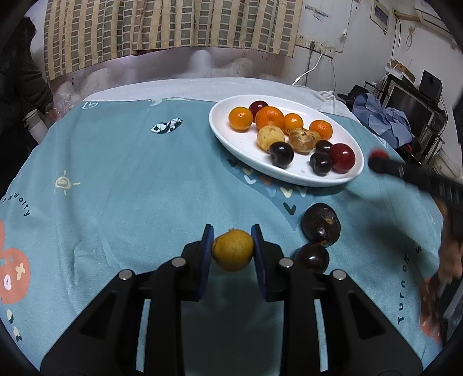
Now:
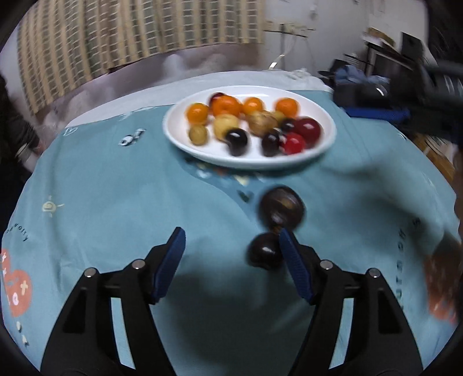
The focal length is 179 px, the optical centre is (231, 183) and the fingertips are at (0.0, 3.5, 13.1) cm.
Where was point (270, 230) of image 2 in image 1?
[314, 242]
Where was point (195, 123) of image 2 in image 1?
[239, 126]
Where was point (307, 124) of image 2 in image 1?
[343, 150]
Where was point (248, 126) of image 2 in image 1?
[289, 141]
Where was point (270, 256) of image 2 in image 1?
[316, 267]
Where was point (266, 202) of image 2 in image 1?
[311, 216]
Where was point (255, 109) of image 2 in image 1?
[297, 126]
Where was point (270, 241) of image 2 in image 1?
[317, 253]
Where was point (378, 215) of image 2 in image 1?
[390, 240]
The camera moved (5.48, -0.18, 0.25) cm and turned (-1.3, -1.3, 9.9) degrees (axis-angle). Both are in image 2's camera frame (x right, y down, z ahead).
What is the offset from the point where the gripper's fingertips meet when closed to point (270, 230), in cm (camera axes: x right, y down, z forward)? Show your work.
Match in image 1: (314, 242)
Lens distortion: too large to triangulate
Depth ≈ 14.0 cm
Right of the camera ≈ 3.2 cm
Down from the camera ≈ 3.8 cm
From the fingertips = (right, down, depth) - fingertips = (3.2, 3.8, 14.0) - (0.0, 3.5, 13.1) = (3.2, 0.3, 0.9) cm
Between the fingers? maybe
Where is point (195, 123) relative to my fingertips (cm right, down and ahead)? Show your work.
Match in image 1: (239, 126)
Lens distortion: small
With the camera's turn undone = (239, 126) rotated by (1.3, 1.3, -9.9) degrees = (233, 121)
Parallax in x = 233 - 195 = 38 px
Pixels from centre = 233 - 231 = 2 px
Depth = (focal length × move right - pixels from centre × move ahead) / parallax = (179 × 5.48 - 2 × 0.25) / 38 = (980.92 - 0.5) / 38 = 980.42 / 38 = 25.8 cm
Right of the camera ≈ -5.6 cm
Down from the camera ≈ -9.3 cm
From the fingertips = (right, down, depth) - fingertips = (-5.6, -9.3, 25.8) - (0.0, 3.5, 13.1) = (-5.6, -12.8, 12.7) cm
Between the fingers? no
